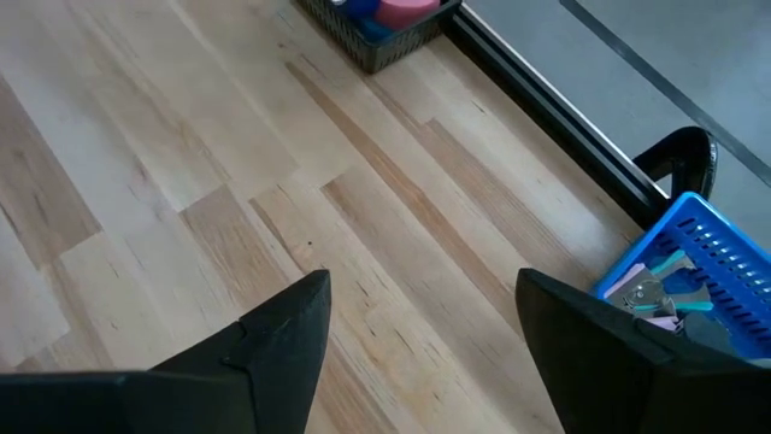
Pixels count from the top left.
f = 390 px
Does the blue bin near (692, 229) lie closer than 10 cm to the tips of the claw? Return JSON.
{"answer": false}
